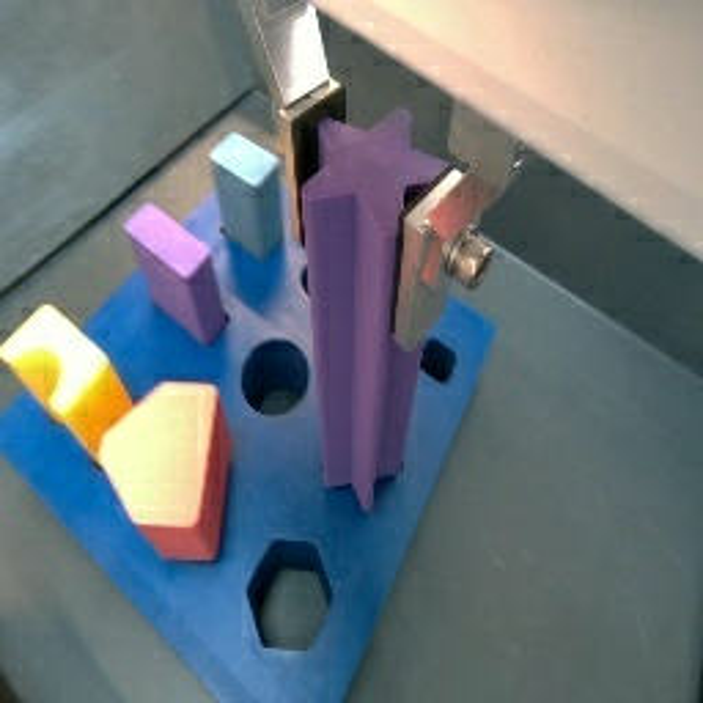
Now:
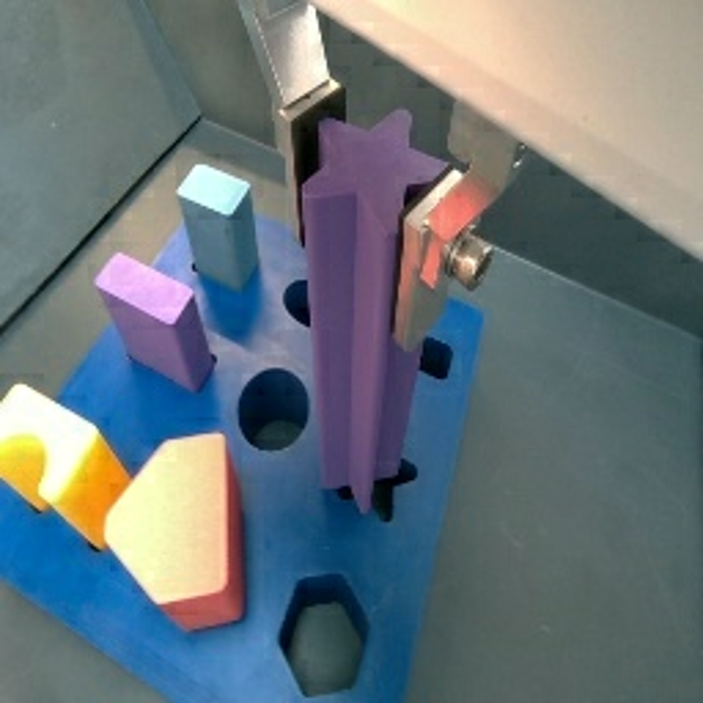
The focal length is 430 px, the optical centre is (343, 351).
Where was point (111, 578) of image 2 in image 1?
[108, 496]
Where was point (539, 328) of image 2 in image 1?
[557, 354]
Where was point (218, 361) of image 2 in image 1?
[231, 321]
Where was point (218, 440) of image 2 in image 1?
[210, 392]
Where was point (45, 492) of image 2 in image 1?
[55, 405]
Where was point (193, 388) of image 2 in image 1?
[204, 342]
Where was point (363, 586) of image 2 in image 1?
[333, 560]
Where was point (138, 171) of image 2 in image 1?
[188, 131]
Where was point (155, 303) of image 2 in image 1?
[173, 256]
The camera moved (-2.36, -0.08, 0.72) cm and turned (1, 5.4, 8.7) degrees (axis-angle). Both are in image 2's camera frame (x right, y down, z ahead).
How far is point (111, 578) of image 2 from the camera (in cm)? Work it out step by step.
Match in image 1: (108, 496)
Lens distortion: small, but non-square pixels can throw off triangulation
Depth by eye ≈ 21.1 cm
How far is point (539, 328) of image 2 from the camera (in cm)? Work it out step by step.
Match in image 1: (557, 354)
Lens distortion: small
Without the rotation = (557, 354) rotated by (-1, -5.4, -8.7) degrees = (507, 333)
Parallax in x = 507 - 539 = -32 px
Pixels from centre = 507 - 343 = 164 px
Depth = (focal length * move right - pixels from centre * move ahead) / parallax = (430 * (-2.36) - 164 * 0.72) / (-32) = (-1014.8 - 118.08) / (-32) = -1132.88 / (-32) = 35.4 cm
